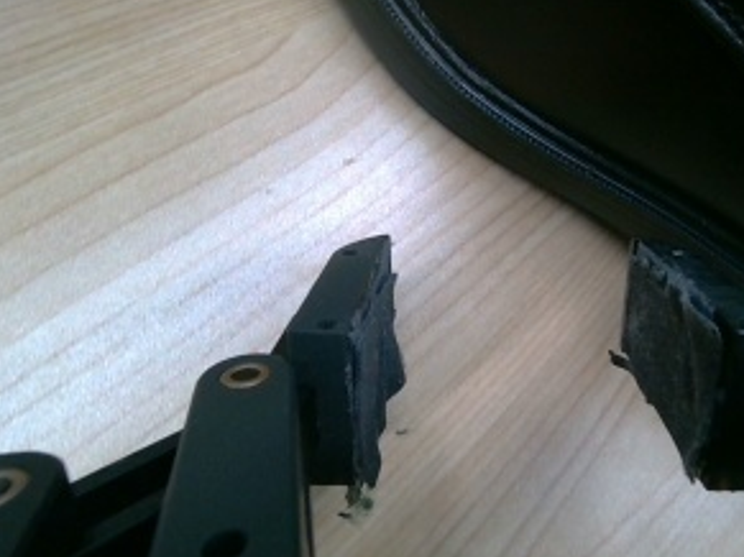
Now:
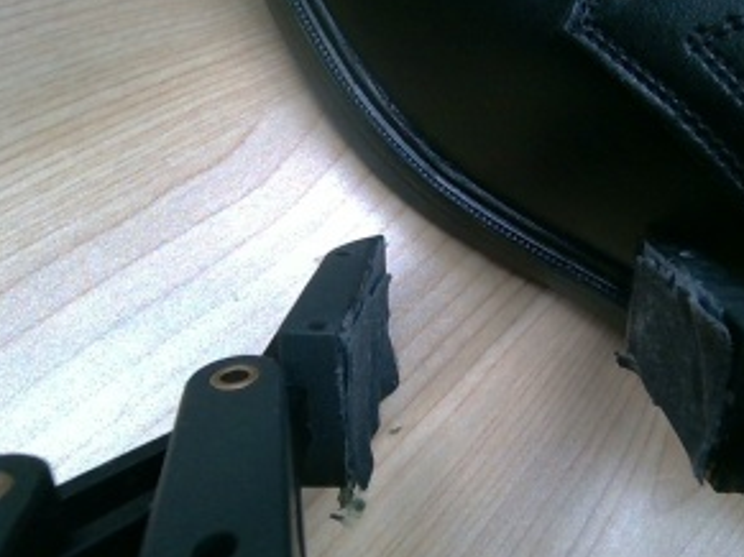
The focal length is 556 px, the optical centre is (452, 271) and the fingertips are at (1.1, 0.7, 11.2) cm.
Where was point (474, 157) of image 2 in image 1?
[500, 63]
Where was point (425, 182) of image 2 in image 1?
[453, 90]
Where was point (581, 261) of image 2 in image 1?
[609, 172]
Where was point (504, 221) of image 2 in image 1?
[526, 128]
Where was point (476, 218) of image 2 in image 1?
[499, 126]
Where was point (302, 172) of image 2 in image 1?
[332, 82]
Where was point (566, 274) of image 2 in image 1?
[583, 182]
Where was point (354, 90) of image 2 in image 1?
out of view
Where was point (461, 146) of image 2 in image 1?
[490, 51]
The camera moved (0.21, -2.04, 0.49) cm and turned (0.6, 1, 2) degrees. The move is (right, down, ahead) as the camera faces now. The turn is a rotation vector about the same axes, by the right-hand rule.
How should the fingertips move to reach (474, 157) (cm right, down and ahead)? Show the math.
In image 1: (500, 63)
Lens distortion: small
Without the rotation = (500, 63) rotated by (-0.6, -1, -2) degrees = (483, 68)
Disparity in y = 68 - 157 = -89 px
Pixels from centre = 68 - 271 = -203 px
Depth = (focal length * move down - pixels from centre * move ahead) / disparity = (556 * (-2.04) - (-203) * 0.49) / (-89) = (-1134.24 - (-99.47)) / (-89) = -1034.77 / (-89) = 11.6 cm
Right of the camera = (x - centre x) * depth / focal length = (474 - 452) * 11.6 / 556 = 0.5 cm
Down from the camera = (y - centre y) * depth / focal length = (157 - 271) * 11.6 / 556 = -2.4 cm
From the fingertips = (right, down, depth) - fingertips = (0.5, -2.4, 11.6) - (1.1, 0.7, 11.2) = (-0.6, -3.1, 0.4) cm
Would the fingertips close on that exact spot? no
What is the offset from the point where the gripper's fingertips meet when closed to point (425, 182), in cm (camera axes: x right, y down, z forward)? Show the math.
In image 1: (453, 90)
Lens distortion: small
Without the rotation = (453, 90) rotated by (-0.6, -1, -2) degrees = (437, 97)
Disparity in y = 97 - 182 = -85 px
Pixels from centre = 97 - 271 = -174 px
Depth = (focal length * move down - pixels from centre * move ahead) / disparity = (556 * (-2.04) - (-174) * 0.49) / (-85) = (-1134.24 - (-85.26)) / (-85) = -1048.98 / (-85) = 12.3 cm
Right of the camera = (x - centre x) * depth / focal length = (425 - 452) * 12.3 / 556 = -0.6 cm
Down from the camera = (y - centre y) * depth / focal length = (182 - 271) * 12.3 / 556 = -2.0 cm
From the fingertips = (right, down, depth) - fingertips = (-0.6, -2.0, 12.3) - (1.1, 0.7, 11.2) = (-1.7, -2.7, 1.1) cm
Would the fingertips close on that exact spot? no
